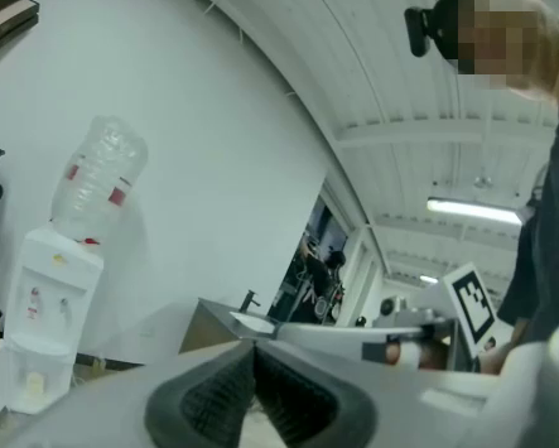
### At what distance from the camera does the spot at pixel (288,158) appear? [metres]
1.79

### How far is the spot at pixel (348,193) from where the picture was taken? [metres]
2.79

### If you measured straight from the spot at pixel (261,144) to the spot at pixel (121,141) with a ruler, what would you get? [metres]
1.15

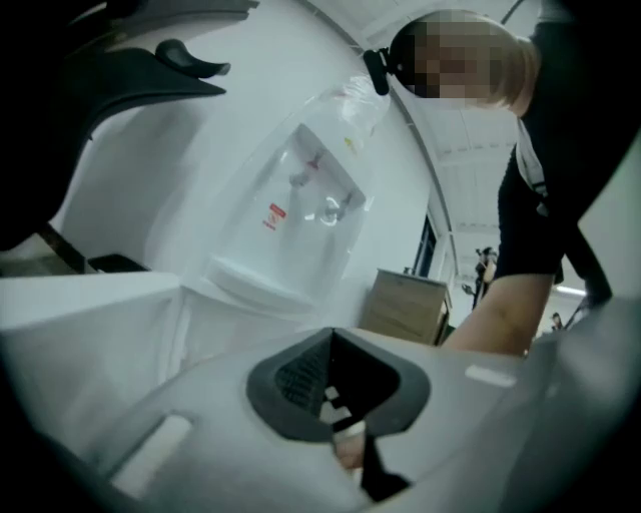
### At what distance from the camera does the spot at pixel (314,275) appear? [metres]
0.32

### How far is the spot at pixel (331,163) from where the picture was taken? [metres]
0.29

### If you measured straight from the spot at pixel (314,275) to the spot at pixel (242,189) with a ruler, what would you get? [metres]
0.21

